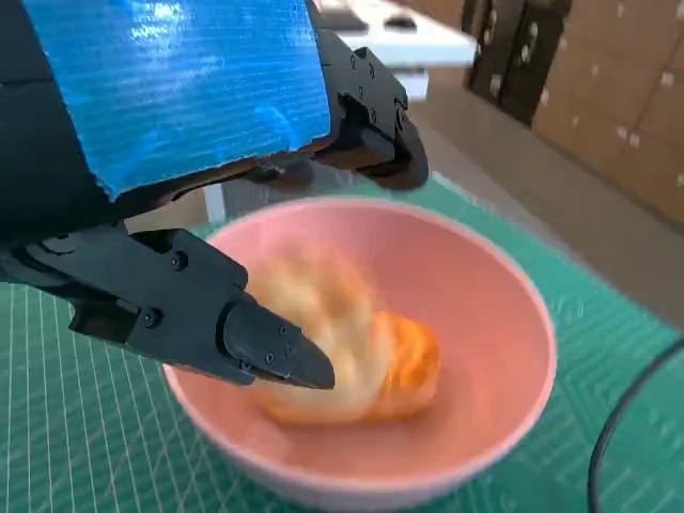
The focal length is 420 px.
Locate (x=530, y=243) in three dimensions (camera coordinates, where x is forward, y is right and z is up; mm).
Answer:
(440, 200, 17)

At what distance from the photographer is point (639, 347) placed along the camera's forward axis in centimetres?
32.9

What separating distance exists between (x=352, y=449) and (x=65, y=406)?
183mm

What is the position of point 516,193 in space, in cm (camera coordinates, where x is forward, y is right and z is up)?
(191.7, 80.7, 29.9)

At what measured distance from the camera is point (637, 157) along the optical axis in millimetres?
1970

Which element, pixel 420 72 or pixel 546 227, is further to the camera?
pixel 546 227

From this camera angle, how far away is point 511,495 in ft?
0.767

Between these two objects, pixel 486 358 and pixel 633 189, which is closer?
pixel 486 358

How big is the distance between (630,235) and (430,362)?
1.863 meters

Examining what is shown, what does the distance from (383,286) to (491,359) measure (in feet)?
0.298

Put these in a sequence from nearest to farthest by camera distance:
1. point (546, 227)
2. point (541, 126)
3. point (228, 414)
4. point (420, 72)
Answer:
point (228, 414) → point (420, 72) → point (546, 227) → point (541, 126)

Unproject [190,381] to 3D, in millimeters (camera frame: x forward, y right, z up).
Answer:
(183, -66, -53)

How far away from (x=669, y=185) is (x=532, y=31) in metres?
1.181

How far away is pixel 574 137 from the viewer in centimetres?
227.0

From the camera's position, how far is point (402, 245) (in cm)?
29.0

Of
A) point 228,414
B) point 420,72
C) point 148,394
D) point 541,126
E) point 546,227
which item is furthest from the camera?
point 541,126

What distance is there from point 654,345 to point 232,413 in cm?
33.1

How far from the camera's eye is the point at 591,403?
286mm

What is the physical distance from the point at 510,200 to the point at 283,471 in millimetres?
1923

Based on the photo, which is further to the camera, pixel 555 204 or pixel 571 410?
pixel 555 204

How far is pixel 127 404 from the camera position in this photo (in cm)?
26.5

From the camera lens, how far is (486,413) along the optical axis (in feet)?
0.708

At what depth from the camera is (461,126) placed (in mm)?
2544
